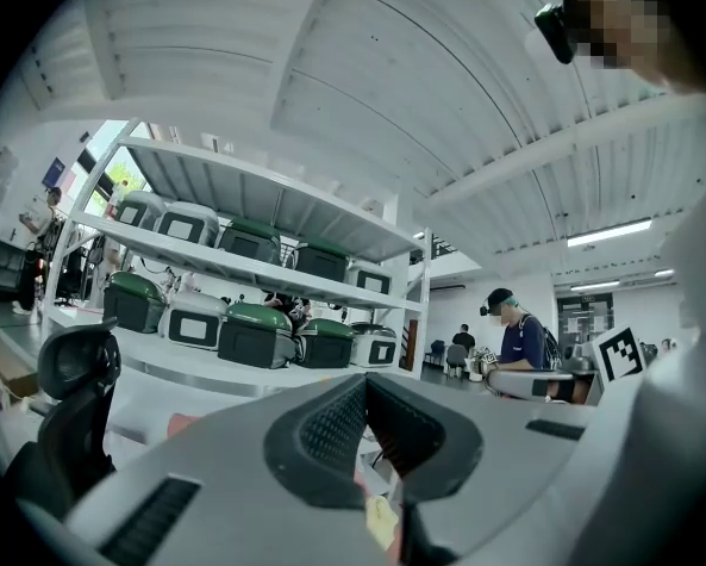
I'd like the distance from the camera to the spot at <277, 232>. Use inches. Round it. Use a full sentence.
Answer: The spot at <277, 232> appears at a camera distance of 35 inches.
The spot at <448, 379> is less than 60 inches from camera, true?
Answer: no
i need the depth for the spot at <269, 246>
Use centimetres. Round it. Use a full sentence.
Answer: The z-distance from the camera to the spot at <269, 246> is 84 centimetres.
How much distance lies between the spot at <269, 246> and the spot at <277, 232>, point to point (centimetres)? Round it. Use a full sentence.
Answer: The real-world distance between the spot at <269, 246> and the spot at <277, 232> is approximately 10 centimetres.
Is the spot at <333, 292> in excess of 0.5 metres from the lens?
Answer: yes
